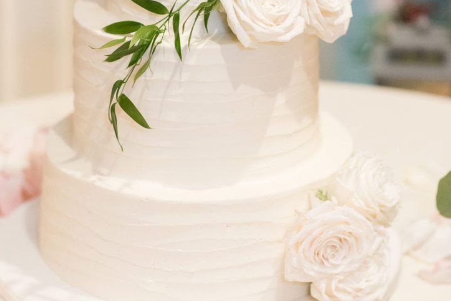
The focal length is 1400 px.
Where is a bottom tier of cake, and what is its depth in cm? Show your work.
Location: (178, 230)
Edge pixels: (38, 235), (308, 206)
Size in the image = √((308 − 38)² + (235 − 206)²) = 272 px
True size ≈ 23.2 cm
Depth = focal length × true size / size in the image = 1400 × 23.2 / 272 = 119.4 cm
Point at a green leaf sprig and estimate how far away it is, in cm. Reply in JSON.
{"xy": [155, 33], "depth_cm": 115.1}
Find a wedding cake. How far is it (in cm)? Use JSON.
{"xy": [209, 82], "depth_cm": 117.1}
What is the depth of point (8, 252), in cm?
129.7
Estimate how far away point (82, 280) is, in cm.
123.0
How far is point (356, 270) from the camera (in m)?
1.184
